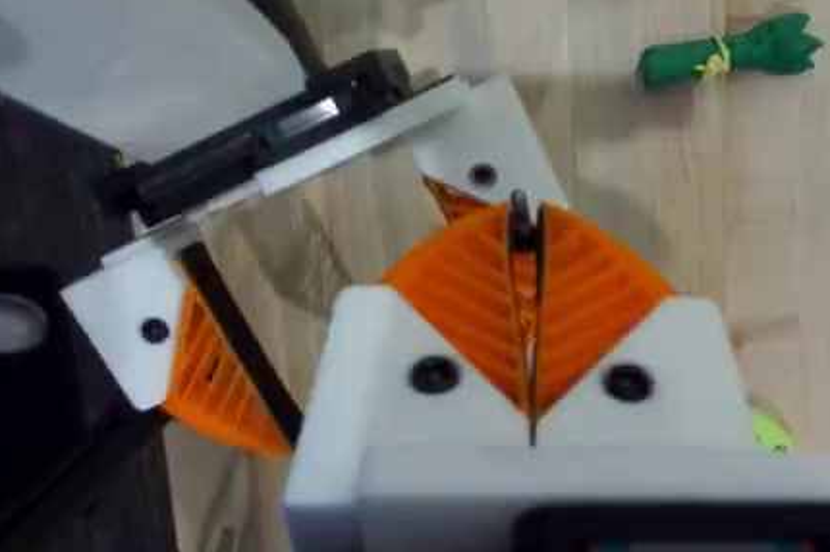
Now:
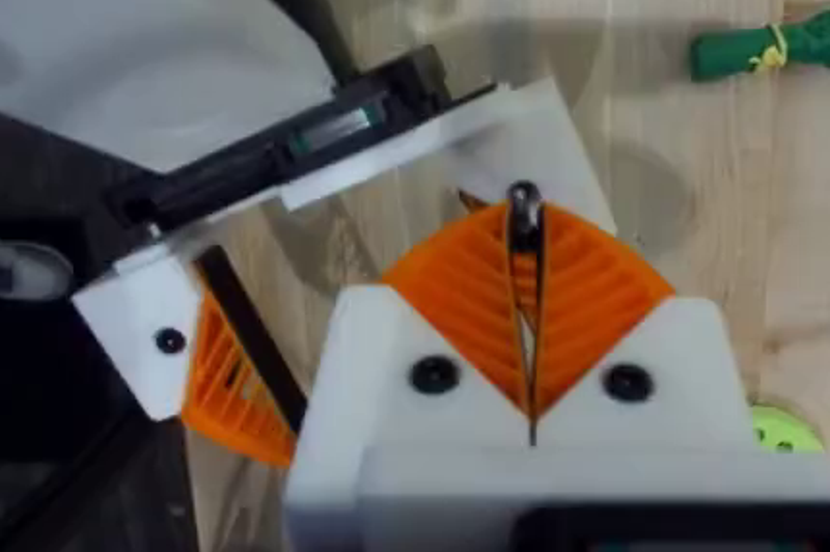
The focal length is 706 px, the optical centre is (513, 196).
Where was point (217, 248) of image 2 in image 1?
[199, 244]
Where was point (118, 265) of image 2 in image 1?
[105, 259]
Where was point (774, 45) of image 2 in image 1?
[718, 53]
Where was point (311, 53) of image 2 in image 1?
[283, 48]
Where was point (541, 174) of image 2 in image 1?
[496, 157]
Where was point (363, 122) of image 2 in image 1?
[333, 110]
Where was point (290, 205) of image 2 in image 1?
[269, 189]
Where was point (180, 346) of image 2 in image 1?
[164, 336]
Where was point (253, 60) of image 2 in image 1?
[230, 50]
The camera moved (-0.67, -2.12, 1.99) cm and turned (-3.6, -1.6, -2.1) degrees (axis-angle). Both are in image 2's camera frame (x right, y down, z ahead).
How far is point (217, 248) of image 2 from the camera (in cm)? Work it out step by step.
Same point in image 1: (199, 244)
Lens distortion: small
Corrected for the turn = (199, 244) rotated by (3.6, 1.6, 2.1) degrees = (222, 188)
Shift in y = 188 − 248 = -60 px
Pixels from centre = 188 − 196 = -8 px
Depth = (focal length × move down − pixels from centre × move ahead) / shift = (706 × (-2.12) − (-8) × 1.99) / (-60) = (-1496.72 − (-15.92)) / (-60) = -1480.8 / (-60) = 24.7 cm
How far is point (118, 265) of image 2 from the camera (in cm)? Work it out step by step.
Same point in image 1: (105, 259)
Lens distortion: small
Corrected for the turn = (105, 259) rotated by (3.6, 1.6, 2.1) degrees = (131, 200)
Shift in y = 200 − 265 = -65 px
Pixels from centre = 200 − 196 = 4 px
Depth = (focal length × move down − pixels from centre × move ahead) / shift = (706 × (-2.12) − 4 × 1.99) / (-65) = (-1496.72 − 7.96) / (-65) = -1504.68 / (-65) = 23.1 cm
